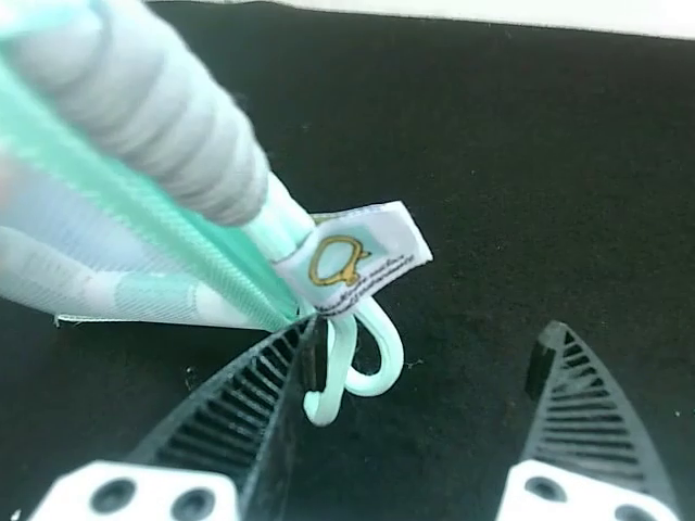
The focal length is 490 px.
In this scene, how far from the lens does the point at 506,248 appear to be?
0.229 m

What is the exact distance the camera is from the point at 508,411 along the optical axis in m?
0.181

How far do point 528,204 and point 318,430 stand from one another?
5.82 inches

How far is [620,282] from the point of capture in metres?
0.210

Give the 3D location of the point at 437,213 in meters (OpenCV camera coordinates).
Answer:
(0.039, -0.024, 0.248)

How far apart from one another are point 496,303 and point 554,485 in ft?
0.464

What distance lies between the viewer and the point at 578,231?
230mm

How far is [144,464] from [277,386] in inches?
1.25

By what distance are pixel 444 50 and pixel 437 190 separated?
0.141 metres

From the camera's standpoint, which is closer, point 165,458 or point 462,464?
point 165,458

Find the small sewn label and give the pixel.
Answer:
(358, 254)

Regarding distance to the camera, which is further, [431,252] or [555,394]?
[431,252]

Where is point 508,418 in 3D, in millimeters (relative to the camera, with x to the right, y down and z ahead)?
(54, 57, 179)

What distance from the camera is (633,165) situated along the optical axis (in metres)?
0.253

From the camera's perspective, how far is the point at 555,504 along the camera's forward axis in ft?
0.229

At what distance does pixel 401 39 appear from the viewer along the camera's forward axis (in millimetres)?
363

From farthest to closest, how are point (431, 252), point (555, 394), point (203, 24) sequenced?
point (203, 24) > point (431, 252) > point (555, 394)

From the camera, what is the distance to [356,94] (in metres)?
0.327
